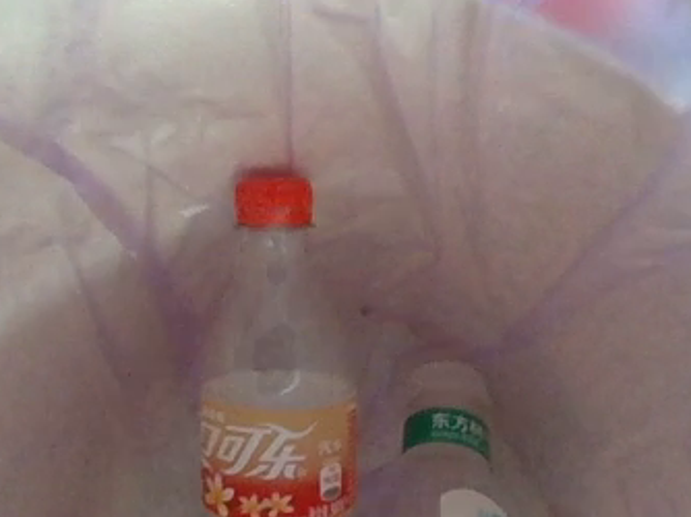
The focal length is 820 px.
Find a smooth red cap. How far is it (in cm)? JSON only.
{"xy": [269, 199], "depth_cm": 29.4}
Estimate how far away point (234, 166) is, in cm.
29.2
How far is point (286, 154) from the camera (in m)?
0.290
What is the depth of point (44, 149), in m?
0.260
